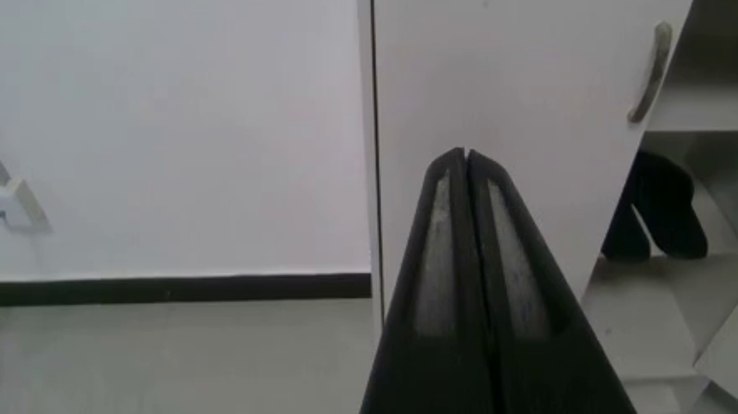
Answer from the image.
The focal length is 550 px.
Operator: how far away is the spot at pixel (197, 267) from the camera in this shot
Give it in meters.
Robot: 1.068
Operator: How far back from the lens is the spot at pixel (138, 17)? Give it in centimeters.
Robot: 71.9
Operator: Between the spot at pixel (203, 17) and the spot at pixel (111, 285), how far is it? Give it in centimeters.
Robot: 60.8
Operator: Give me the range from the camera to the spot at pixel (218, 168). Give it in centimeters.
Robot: 89.6
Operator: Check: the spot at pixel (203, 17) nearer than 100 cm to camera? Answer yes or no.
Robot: yes
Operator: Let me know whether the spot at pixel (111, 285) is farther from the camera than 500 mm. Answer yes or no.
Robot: yes
